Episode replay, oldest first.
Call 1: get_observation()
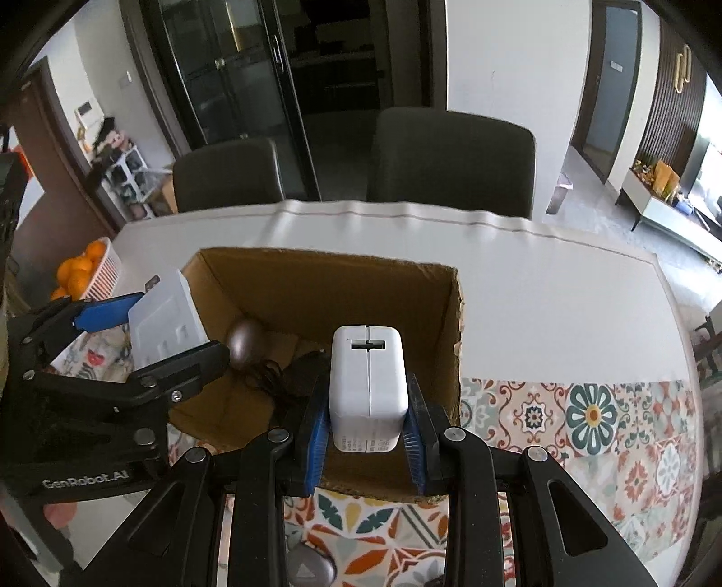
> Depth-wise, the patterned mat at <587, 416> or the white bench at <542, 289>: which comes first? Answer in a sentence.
Of the two, the patterned mat at <587, 416> and the white bench at <542, 289>, the one nearest the camera is the patterned mat.
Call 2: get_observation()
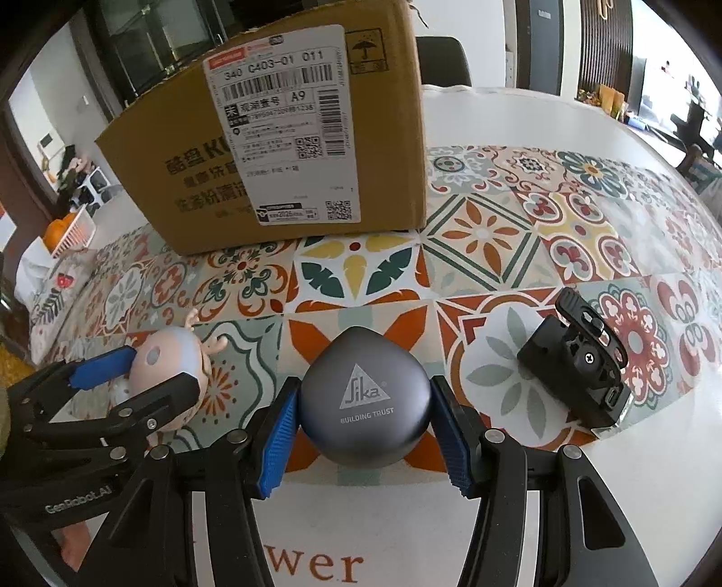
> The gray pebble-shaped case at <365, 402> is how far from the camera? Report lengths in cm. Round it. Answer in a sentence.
The depth of the gray pebble-shaped case at <365, 402> is 10cm.
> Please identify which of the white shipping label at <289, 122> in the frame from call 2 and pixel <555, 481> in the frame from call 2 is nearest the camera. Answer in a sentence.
Of the white shipping label at <289, 122> in the frame from call 2 and pixel <555, 481> in the frame from call 2, the lower depth value goes to pixel <555, 481> in the frame from call 2.
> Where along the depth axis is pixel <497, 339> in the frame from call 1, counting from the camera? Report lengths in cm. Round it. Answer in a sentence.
Pixel <497, 339> in the frame from call 1 sits 31cm from the camera.
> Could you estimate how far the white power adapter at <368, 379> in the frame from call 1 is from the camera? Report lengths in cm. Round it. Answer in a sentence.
The z-distance from the camera to the white power adapter at <368, 379> in the frame from call 1 is 10cm.
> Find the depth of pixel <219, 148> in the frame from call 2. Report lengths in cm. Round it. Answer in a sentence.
Pixel <219, 148> in the frame from call 2 is at a depth of 13cm.
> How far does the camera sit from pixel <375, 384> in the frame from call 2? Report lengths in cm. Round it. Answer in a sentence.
Seen from the camera, pixel <375, 384> in the frame from call 2 lies at a depth of 10cm.
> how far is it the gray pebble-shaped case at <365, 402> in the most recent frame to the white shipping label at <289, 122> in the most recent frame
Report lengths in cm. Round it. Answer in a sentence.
The vector from the gray pebble-shaped case at <365, 402> in the most recent frame to the white shipping label at <289, 122> in the most recent frame has a length of 14cm.
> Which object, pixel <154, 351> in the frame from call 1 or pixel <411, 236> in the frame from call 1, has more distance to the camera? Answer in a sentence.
Of pixel <154, 351> in the frame from call 1 and pixel <411, 236> in the frame from call 1, the more remote from the camera is pixel <411, 236> in the frame from call 1.
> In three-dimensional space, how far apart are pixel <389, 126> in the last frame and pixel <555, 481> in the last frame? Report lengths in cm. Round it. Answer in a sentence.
Between pixel <389, 126> in the last frame and pixel <555, 481> in the last frame, the distance is 16cm.
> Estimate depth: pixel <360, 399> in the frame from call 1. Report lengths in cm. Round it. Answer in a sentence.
The camera sees pixel <360, 399> in the frame from call 1 at a depth of 9cm.
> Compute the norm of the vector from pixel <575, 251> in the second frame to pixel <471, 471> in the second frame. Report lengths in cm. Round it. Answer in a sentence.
In the real scene, pixel <575, 251> in the second frame and pixel <471, 471> in the second frame are separated by 18cm, point to point.
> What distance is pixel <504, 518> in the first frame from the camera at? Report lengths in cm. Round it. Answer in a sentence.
In camera coordinates, pixel <504, 518> in the first frame has a depth of 19cm.
